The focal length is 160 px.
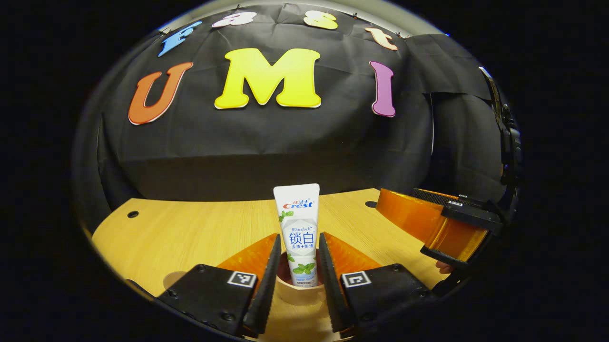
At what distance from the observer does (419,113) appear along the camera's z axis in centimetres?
47.9

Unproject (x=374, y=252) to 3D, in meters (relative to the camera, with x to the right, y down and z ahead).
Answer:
(0.159, 0.192, 0.259)

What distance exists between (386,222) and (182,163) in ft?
2.109

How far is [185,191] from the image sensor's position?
0.396 metres

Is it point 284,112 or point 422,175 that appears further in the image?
point 422,175

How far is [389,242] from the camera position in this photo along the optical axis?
27.9 cm

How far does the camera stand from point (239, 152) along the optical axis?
424 millimetres

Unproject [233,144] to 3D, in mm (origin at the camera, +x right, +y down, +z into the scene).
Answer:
(-198, -101, 414)

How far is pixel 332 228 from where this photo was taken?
14.04 inches

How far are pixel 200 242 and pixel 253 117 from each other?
406 millimetres

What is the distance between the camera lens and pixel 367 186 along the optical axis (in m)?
0.613

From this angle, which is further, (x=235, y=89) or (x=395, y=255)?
(x=235, y=89)

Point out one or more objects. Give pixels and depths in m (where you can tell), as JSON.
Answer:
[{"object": "black cloth wall", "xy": [266, 147], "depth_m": 0.447}, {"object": "toothpaste", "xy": [298, 228], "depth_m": 0.122}, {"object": "wooden desktop", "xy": [190, 232], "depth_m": 0.262}, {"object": "cup", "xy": [299, 292]}]

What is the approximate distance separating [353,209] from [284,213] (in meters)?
0.386

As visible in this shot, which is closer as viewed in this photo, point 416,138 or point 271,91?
point 271,91

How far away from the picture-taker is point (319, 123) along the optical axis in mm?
476

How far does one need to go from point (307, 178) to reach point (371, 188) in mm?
317

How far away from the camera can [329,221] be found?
0.387 metres
